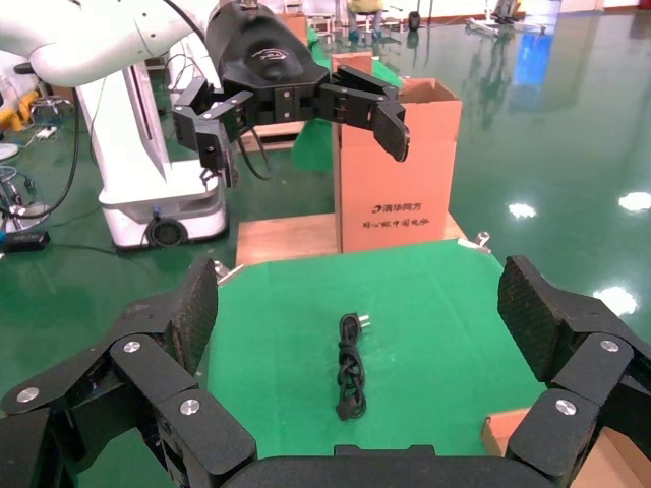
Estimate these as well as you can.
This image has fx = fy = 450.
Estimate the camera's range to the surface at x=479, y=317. Approximately 78.7 cm.
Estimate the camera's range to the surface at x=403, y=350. Approximately 73.1 cm.
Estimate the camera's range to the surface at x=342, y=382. Approximately 66.3 cm.
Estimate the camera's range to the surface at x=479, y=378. Approximately 67.2 cm.
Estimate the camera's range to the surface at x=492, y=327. Approximately 76.5 cm.
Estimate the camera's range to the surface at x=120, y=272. Approximately 206.9 cm.
